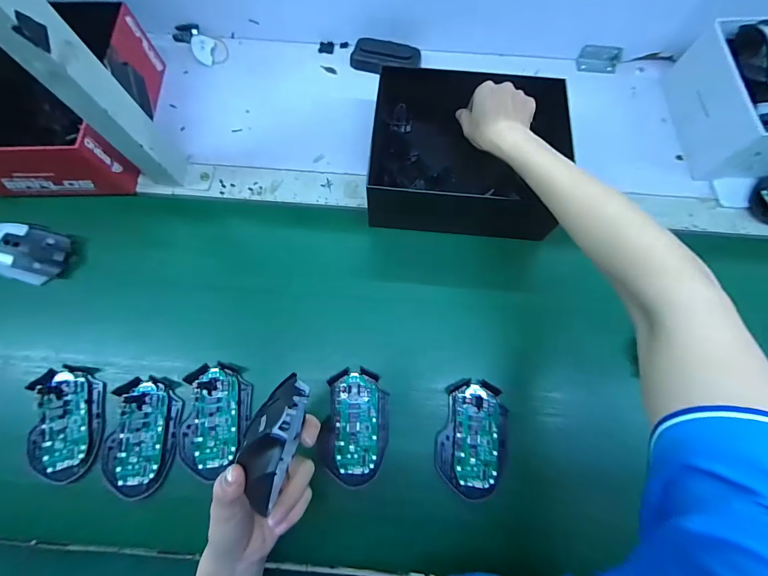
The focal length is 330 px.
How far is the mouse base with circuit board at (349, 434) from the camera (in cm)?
36.0
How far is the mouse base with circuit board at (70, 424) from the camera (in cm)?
35.8
